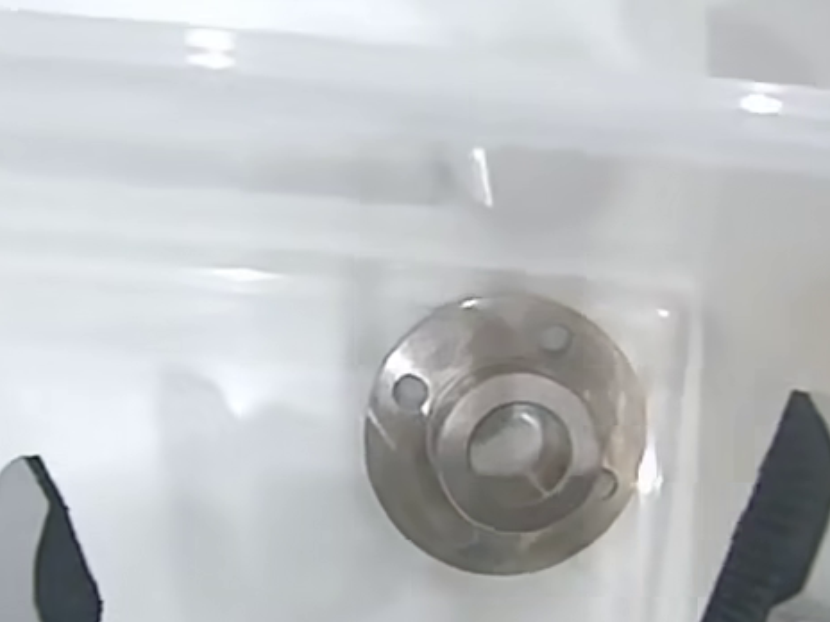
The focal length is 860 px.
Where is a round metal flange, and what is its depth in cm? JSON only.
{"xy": [505, 413], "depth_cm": 18.4}
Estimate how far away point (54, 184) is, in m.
0.172
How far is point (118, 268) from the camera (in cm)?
17.5
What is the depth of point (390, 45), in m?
0.171
